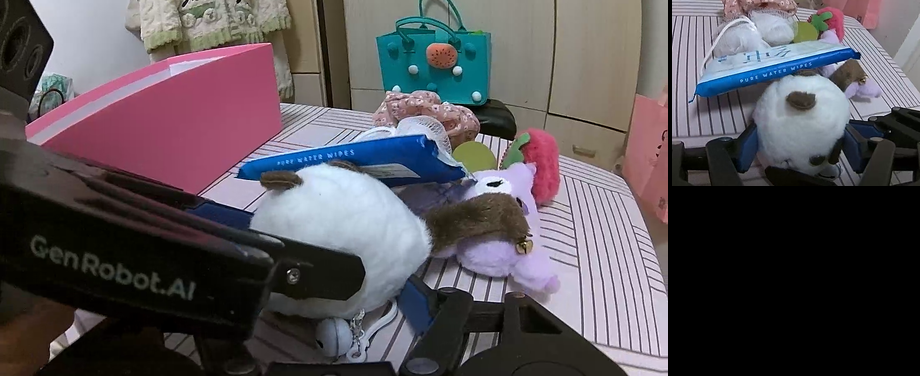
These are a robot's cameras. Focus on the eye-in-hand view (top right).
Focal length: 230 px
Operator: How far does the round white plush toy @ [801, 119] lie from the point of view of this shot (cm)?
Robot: 13.0 cm
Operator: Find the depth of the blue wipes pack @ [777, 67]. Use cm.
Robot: 15.5 cm
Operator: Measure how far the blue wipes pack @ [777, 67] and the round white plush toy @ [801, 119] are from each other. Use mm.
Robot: 42 mm
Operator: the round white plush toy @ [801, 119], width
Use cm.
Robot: 5.9 cm
